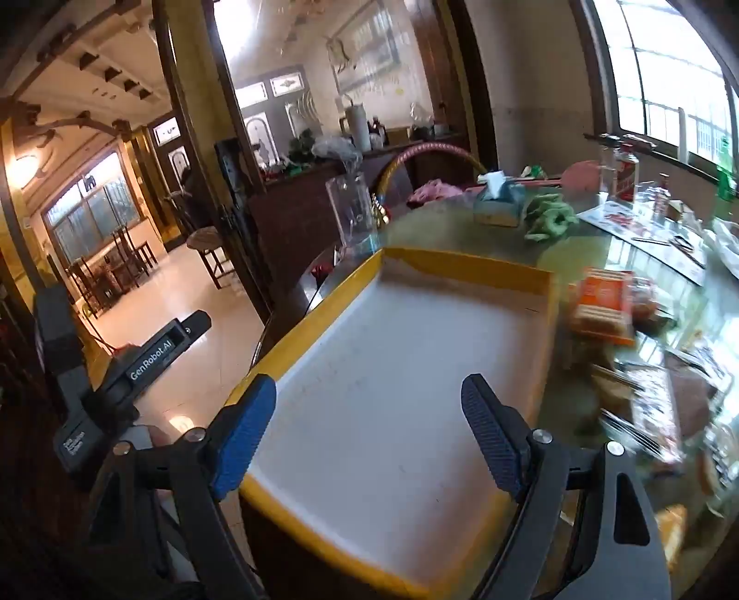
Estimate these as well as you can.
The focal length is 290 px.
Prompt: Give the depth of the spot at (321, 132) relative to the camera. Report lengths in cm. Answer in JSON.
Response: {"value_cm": 127.5}

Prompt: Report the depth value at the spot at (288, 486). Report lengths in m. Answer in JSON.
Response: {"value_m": 0.188}

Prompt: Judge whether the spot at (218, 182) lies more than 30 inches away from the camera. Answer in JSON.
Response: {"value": true}

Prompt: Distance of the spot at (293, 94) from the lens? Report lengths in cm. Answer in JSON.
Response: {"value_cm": 111.3}

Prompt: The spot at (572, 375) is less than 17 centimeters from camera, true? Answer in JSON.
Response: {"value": false}

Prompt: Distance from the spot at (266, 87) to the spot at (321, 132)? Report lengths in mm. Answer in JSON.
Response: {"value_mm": 391}

